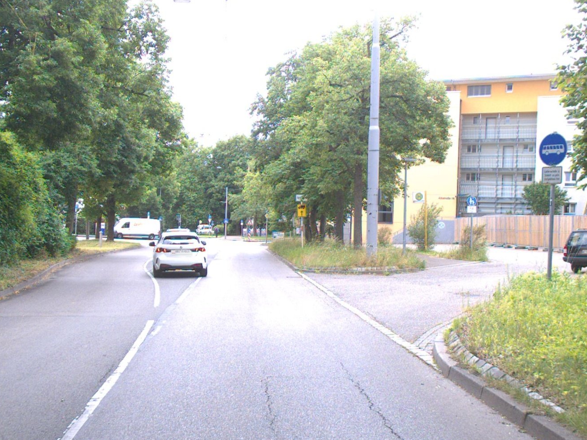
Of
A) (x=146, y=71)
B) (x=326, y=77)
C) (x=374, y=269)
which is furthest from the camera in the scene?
(x=326, y=77)

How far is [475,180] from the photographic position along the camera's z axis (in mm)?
73431

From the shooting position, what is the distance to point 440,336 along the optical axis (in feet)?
33.9

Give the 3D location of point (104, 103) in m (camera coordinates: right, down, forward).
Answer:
(-5.90, -3.47, 22.23)

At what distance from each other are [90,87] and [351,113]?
1344cm

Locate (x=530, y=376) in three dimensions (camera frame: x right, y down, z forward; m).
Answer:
(2.24, 1.41, 6.90)

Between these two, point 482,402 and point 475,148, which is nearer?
point 482,402

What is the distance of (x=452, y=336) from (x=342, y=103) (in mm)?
20141

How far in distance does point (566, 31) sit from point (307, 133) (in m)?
24.2

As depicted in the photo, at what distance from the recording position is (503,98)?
2766 inches

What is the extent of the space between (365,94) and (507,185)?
46.0 m

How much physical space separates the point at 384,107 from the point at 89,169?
49.7 feet

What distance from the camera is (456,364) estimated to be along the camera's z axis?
25.8 ft

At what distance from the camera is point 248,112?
41.6 m

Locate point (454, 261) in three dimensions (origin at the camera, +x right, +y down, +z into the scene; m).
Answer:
(6.85, 1.69, 30.99)

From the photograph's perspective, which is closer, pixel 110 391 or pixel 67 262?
pixel 110 391

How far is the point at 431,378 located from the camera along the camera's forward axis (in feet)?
25.4

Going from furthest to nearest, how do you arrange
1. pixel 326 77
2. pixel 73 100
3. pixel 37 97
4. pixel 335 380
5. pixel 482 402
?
1. pixel 326 77
2. pixel 73 100
3. pixel 37 97
4. pixel 335 380
5. pixel 482 402

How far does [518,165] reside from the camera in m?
70.0

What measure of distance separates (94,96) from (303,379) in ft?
42.4

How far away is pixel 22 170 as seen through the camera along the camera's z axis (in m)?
21.5

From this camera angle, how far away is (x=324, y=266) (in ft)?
87.7

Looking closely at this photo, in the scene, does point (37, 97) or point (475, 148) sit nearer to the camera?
point (37, 97)
